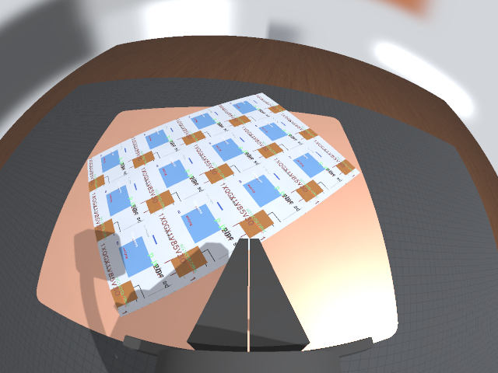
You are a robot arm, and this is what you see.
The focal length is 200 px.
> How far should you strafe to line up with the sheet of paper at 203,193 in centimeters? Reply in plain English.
The left/right displacement of the sheet of paper relative to the tool tip is 4.5 cm left.
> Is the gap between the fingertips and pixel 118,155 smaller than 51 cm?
yes
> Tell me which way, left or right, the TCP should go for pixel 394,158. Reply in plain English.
To reach pixel 394,158, the hand has to go right.
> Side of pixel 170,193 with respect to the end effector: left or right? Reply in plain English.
Pixel 170,193 lies to the gripper's left.
